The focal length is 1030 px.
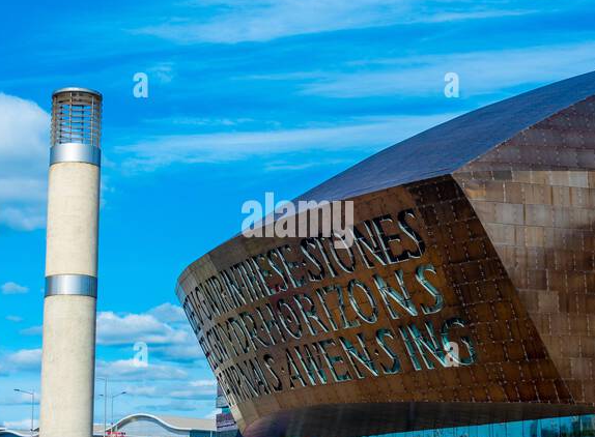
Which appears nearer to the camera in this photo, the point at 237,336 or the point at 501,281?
the point at 501,281

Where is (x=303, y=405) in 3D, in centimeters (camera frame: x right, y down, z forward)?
(34, 1106, 6063)

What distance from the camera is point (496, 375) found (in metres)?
48.5

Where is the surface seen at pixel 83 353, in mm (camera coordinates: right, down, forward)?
(-3527, 2233, 16958)

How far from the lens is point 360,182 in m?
54.1

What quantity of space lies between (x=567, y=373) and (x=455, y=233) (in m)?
8.49

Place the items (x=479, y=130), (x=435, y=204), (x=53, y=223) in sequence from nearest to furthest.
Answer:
(x=53, y=223) → (x=435, y=204) → (x=479, y=130)

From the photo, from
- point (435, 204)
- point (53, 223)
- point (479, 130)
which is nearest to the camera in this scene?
point (53, 223)

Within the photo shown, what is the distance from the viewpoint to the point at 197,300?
68190 millimetres

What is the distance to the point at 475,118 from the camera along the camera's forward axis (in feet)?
207

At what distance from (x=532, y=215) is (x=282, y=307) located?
621 inches

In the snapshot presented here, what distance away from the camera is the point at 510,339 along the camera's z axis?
4778 centimetres

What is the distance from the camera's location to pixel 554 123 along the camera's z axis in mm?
51288

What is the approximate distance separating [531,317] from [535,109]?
1301 cm

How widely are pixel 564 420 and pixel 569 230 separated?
35.1ft

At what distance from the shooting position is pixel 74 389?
16.8 meters

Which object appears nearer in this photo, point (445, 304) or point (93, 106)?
point (93, 106)

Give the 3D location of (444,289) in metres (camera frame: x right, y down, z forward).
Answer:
(6.86, 3.33, 48.27)

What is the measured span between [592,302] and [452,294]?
701 cm

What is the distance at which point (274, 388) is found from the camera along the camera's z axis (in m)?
62.5

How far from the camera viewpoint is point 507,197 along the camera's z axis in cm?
4770

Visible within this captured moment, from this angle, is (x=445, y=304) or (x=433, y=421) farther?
(x=433, y=421)

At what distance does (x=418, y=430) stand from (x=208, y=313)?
15312 mm
